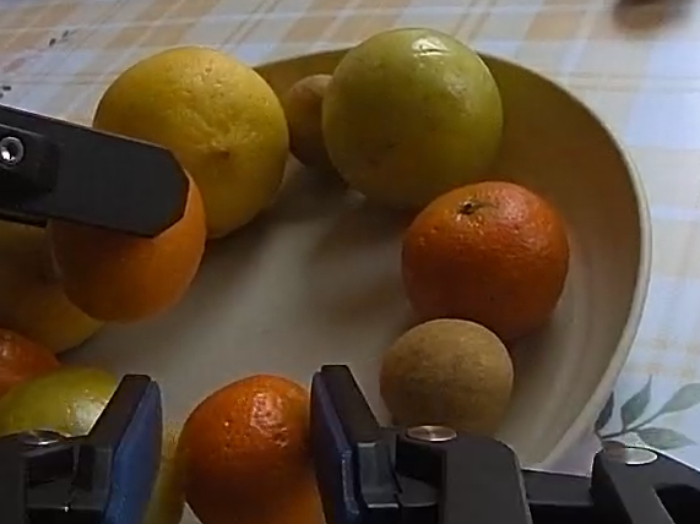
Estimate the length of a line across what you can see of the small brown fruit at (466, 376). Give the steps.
Real size ≈ 2.7 cm
Edges: (380, 369), (514, 381)
Size in the image = sqrt((514 - 380)^2 + (381 - 369)^2) = 135 px
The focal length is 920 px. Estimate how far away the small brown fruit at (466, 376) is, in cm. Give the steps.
Depth = focal length * real size / size in the image = 920 * 2.7 / 135 = 18.4 cm
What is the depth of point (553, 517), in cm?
8.5
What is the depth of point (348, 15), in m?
0.363
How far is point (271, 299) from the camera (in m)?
0.240
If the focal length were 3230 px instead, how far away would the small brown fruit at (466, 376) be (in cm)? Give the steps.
Depth = focal length * real size / size in the image = 3230 * 2.7 / 135 = 64.6 cm
